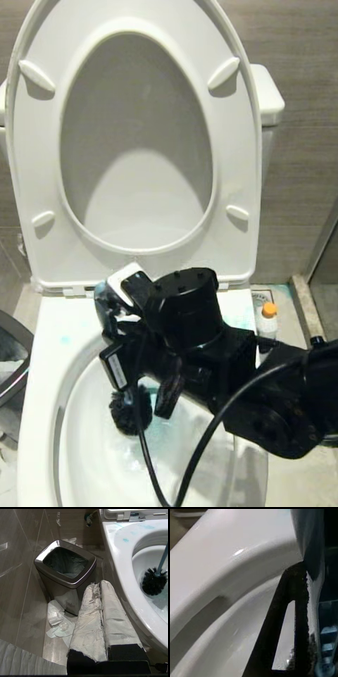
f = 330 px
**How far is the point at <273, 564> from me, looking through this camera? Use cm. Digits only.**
29.7

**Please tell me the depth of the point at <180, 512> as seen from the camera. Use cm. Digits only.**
45.0

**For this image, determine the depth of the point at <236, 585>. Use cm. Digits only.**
30.7

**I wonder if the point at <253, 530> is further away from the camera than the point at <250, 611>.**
no

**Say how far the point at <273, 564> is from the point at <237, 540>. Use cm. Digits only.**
4.2

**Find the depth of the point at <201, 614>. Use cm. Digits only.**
31.0

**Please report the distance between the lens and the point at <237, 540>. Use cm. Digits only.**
27.5

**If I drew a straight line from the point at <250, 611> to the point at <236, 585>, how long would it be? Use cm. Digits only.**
5.0

